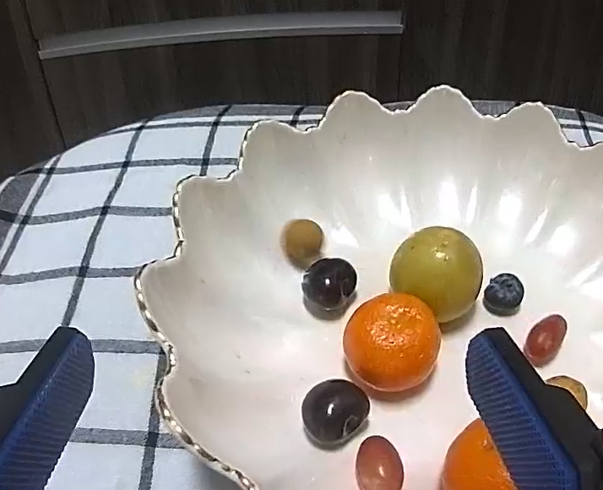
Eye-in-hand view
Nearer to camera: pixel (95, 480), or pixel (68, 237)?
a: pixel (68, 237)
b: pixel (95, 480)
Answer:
b: pixel (95, 480)
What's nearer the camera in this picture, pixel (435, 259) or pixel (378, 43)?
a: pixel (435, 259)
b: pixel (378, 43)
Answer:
a: pixel (435, 259)
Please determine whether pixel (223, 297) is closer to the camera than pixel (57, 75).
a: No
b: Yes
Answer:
b: Yes
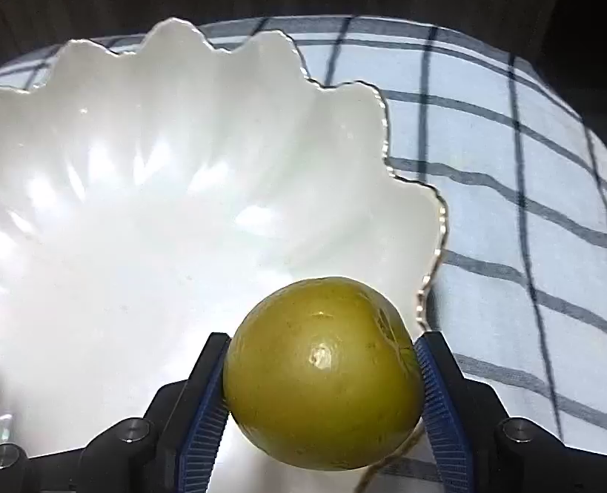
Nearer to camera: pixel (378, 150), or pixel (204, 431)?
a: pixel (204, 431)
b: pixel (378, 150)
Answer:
a: pixel (204, 431)
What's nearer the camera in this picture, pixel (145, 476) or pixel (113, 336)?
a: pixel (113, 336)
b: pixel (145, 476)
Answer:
b: pixel (145, 476)
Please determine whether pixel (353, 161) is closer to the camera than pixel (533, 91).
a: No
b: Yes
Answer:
b: Yes
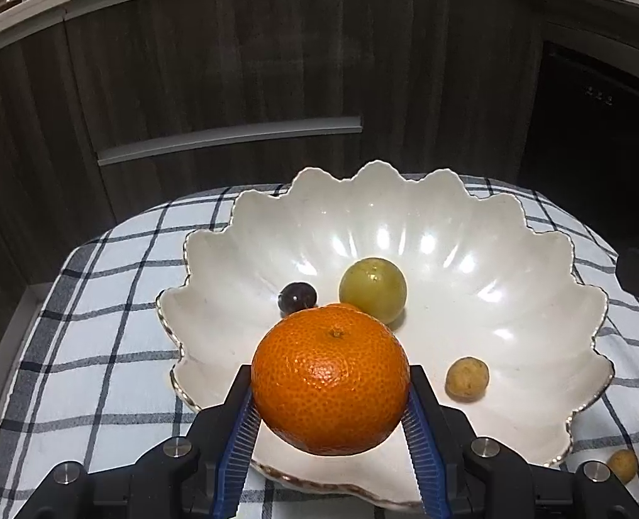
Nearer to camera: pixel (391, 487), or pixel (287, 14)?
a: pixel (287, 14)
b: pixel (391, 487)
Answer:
b: pixel (391, 487)
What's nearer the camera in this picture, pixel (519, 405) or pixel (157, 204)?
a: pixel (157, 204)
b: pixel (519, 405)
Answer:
b: pixel (519, 405)
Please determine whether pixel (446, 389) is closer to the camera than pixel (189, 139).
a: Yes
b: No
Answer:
a: Yes
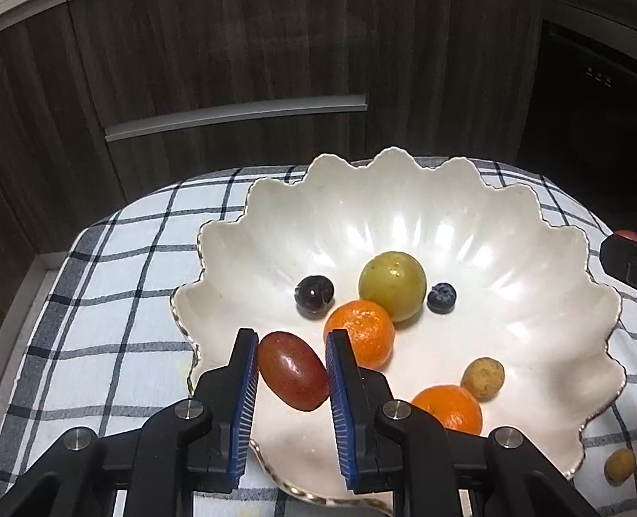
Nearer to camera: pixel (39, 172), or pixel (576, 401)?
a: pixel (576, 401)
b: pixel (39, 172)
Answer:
a: pixel (576, 401)
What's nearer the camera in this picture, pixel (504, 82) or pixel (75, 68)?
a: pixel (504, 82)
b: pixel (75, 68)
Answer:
b: pixel (75, 68)
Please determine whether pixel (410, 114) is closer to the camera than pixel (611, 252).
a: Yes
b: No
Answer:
b: No
